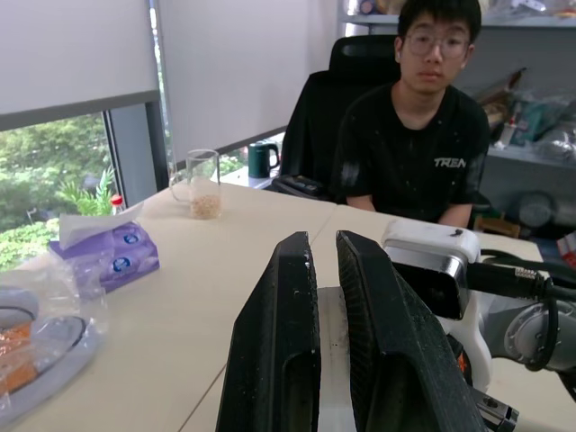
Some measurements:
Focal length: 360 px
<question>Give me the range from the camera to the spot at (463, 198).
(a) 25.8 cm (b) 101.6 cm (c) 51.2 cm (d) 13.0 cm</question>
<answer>b</answer>
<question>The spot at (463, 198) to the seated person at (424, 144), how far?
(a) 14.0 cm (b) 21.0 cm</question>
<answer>b</answer>
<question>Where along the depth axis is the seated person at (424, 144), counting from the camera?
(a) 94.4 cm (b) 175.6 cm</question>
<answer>a</answer>
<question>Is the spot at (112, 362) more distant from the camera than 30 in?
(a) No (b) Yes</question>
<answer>a</answer>
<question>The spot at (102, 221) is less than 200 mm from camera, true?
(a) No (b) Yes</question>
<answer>a</answer>
